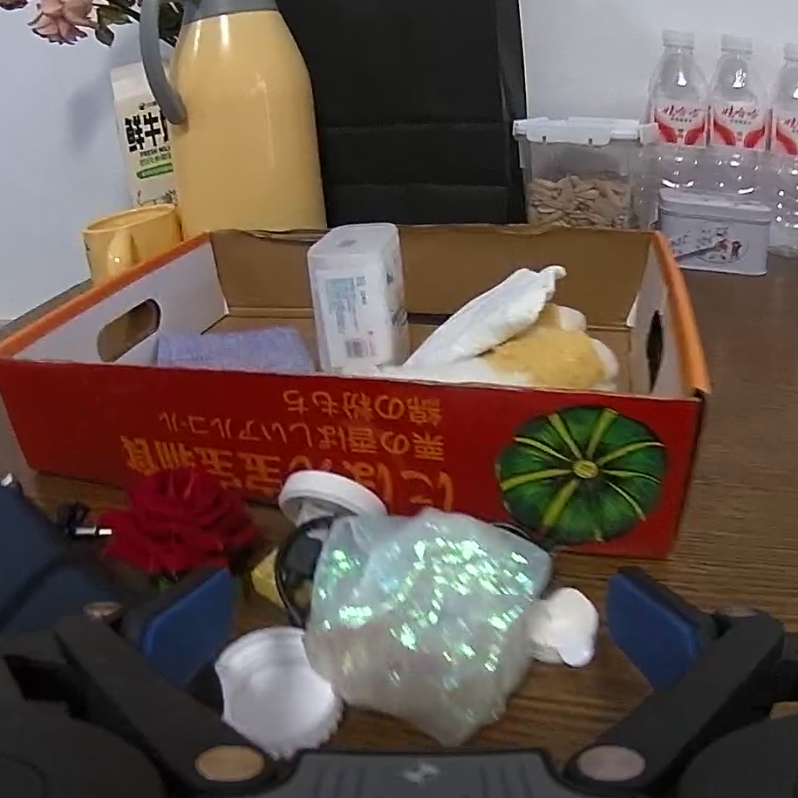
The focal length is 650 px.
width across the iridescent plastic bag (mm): 61
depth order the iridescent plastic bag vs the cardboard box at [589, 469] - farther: cardboard box
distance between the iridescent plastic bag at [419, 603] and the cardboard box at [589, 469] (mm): 90
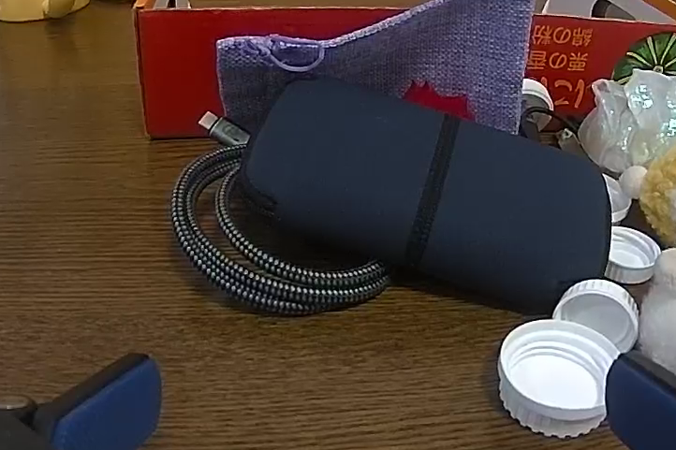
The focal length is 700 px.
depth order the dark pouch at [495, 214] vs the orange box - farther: orange box
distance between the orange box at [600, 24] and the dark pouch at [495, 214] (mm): 172
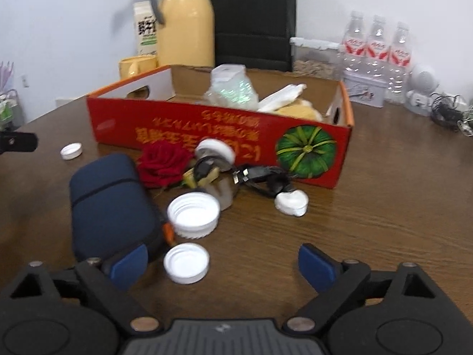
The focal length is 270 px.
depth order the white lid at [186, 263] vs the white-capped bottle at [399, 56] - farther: white-capped bottle
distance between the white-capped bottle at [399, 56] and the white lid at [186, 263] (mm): 685
